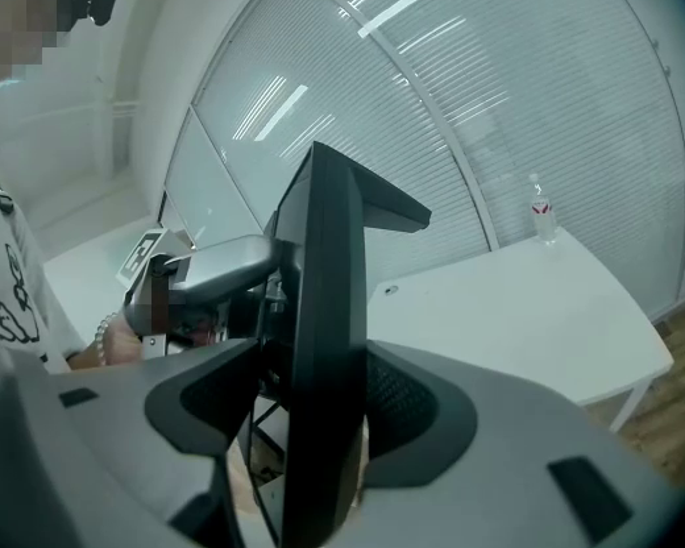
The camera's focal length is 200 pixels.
> Depth of the surface at (326, 353) from the viewer, in centimeters? Use a full sentence.
Relative to the camera, the surface at (326, 353) sits at a depth of 9.4 centimeters.
> does the surface at (196, 206) sit closer to the lens than the surface at (304, 220) does
Return a boolean.
false
> Estimate depth: the surface at (362, 336). [centimeters] Use a full sentence.
The distance from the camera to the surface at (362, 336) is 10.5 centimeters.
> What depth does the camera see the surface at (378, 352) at, in centimeters? Use a full sentence.
The depth at the surface at (378, 352) is 9.9 centimeters.
> What's the camera-distance offset of the surface at (249, 81) beyond the surface at (415, 355), in centimeters? Use a full sentence.
The distance from the camera to the surface at (249, 81) exceeds that to the surface at (415, 355) by 58.3 centimeters.
> Estimate the true distance between the surface at (415, 355) and the surface at (378, 352). [centimeters] Use a full sentence.
Going straight from the surface at (415, 355) to the surface at (378, 352) covers 1.8 centimeters.
